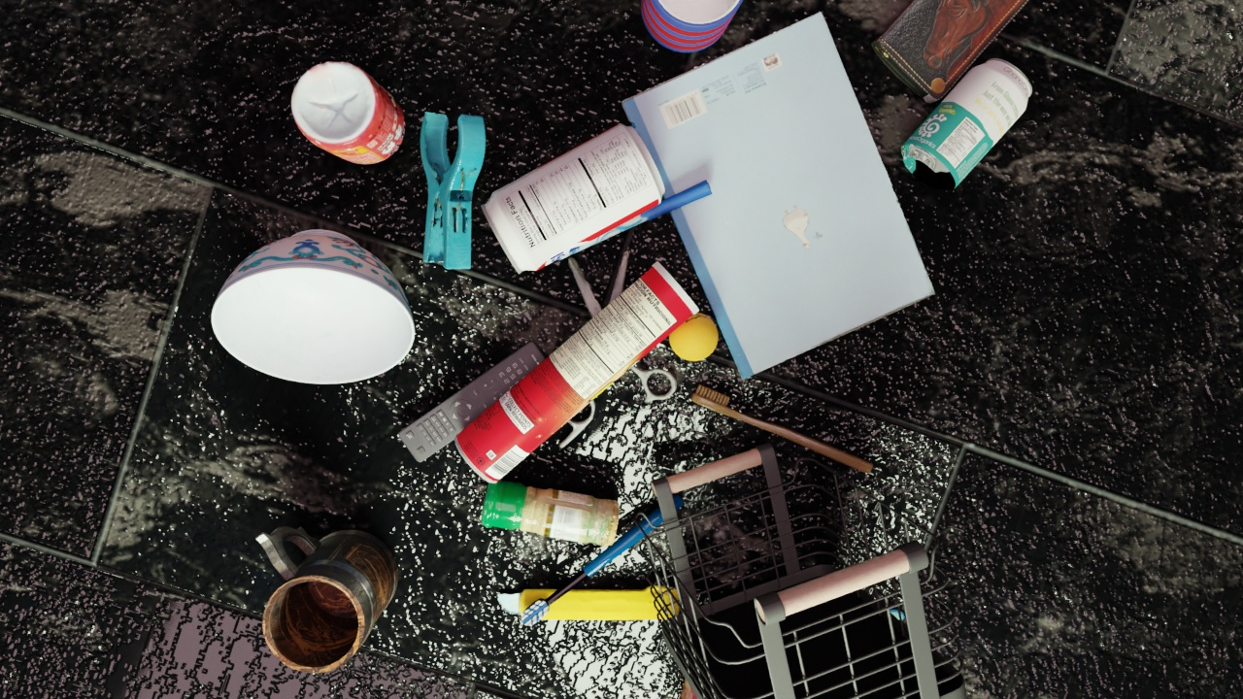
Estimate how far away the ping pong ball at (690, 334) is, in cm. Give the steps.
Edges: (676, 354), (715, 324)
Real size across the line of sight ≈ 4.1 cm
Size in the image = sqrt((715 - 676)^2 + (354 - 324)^2) = 49 px
Focal length ≈ 890 px
Depth = focal length * real size / size in the image = 890 * 4.1 / 49 = 74.5 cm
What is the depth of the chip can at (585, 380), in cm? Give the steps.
Edges: (468, 465), (679, 285)
Real size across the line of sight ≈ 22.1 cm
Size in the image = sqrt((679 - 468)^2 + (465 - 285)^2) = 277 px
Depth = focal length * real size / size in the image = 890 * 22.1 / 277 = 71.0 cm
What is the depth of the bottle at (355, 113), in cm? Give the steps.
Edges: (292, 112), (403, 113)
Real size across the line of sight ≈ 8.2 cm
Size in the image = sqrt((403 - 292)^2 + (113 - 112)^2) = 111 px
Depth = focal length * real size / size in the image = 890 * 8.2 / 111 = 65.7 cm
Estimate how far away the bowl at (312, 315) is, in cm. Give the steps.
Edges: (210, 314), (412, 314)
Real size across the line of sight ≈ 15.6 cm
Size in the image = 412 - 210 = 202 px
Depth = focal length * real size / size in the image = 890 * 15.6 / 202 = 68.7 cm
